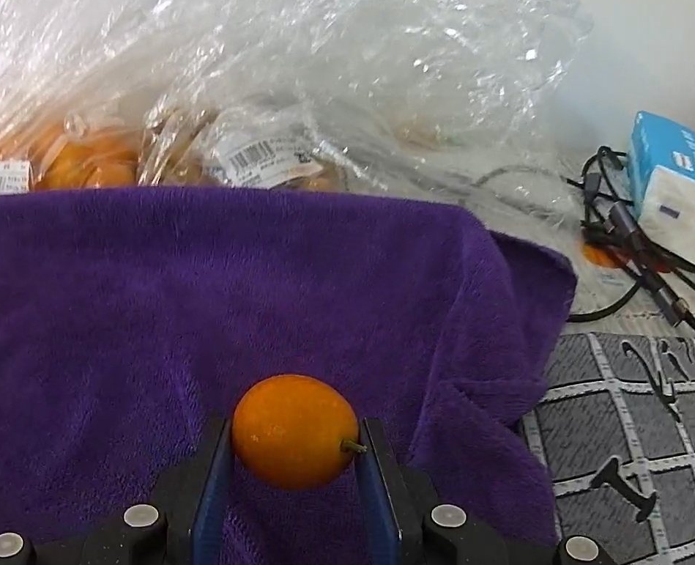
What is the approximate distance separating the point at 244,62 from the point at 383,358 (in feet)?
0.638

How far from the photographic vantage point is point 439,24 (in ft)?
0.721

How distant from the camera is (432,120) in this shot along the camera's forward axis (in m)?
0.271

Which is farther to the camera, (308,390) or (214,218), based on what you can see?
(214,218)

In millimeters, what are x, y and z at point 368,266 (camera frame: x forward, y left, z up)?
(196, -9, 7)

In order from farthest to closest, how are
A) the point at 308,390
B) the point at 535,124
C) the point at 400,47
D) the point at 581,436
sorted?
1. the point at 535,124
2. the point at 400,47
3. the point at 581,436
4. the point at 308,390

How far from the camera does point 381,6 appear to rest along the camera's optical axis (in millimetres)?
220

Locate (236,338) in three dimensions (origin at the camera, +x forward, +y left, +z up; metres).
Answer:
(0.176, 0.044, -0.022)

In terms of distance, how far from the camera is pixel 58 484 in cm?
12.3

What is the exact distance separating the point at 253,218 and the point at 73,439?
0.120 meters

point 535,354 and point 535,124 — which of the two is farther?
point 535,124

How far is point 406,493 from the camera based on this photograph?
81mm

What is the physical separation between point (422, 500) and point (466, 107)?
247 millimetres

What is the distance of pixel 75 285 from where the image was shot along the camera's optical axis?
19.1 cm

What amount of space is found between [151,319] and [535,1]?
0.245 m

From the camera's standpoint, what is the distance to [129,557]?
2.22 inches

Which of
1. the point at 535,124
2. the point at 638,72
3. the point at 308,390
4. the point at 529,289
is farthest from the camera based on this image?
the point at 638,72

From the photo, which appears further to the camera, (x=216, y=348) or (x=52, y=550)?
(x=216, y=348)

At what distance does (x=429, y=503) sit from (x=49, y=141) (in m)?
0.294

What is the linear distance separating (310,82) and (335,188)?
80 mm

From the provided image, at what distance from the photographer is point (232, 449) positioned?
10.4cm

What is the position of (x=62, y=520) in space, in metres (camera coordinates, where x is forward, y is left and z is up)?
(0.114, 0.095, -0.080)

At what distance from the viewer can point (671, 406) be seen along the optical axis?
6.58 inches
